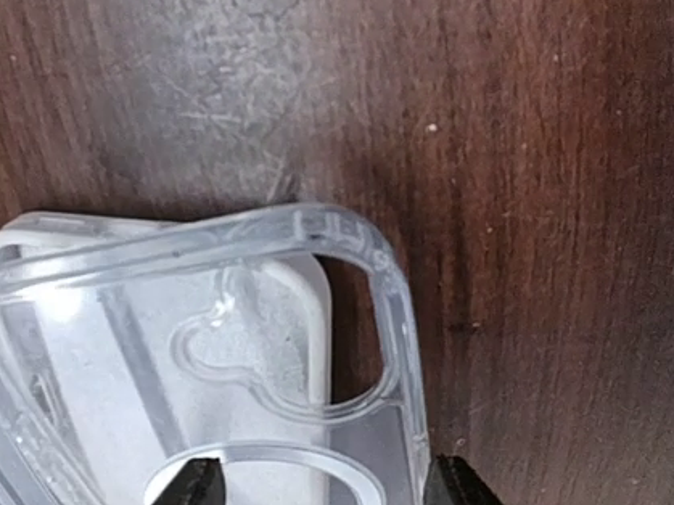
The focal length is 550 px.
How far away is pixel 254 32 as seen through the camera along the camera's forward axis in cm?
8.2

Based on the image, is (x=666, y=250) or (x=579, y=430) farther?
(x=579, y=430)

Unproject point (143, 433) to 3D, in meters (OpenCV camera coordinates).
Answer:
(-0.043, 0.042, 0.115)

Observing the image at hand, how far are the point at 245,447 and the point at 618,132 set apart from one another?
0.093 m

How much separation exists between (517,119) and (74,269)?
0.083m

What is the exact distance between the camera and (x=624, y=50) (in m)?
0.074

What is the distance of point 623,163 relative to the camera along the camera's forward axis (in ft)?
0.271

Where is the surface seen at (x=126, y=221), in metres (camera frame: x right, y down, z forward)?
(-0.041, -0.006, 0.101)

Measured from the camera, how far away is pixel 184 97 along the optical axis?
8.9 centimetres

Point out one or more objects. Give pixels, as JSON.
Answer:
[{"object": "clear phone case", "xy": [211, 362]}]

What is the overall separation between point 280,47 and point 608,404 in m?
0.099

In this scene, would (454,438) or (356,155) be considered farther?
(454,438)

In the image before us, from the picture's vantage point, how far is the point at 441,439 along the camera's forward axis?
118 millimetres

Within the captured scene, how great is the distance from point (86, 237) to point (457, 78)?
0.073 m

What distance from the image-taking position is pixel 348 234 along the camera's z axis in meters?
0.094

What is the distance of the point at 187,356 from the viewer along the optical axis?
0.103 metres

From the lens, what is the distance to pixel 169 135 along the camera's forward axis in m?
0.092

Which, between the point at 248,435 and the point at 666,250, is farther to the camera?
the point at 248,435
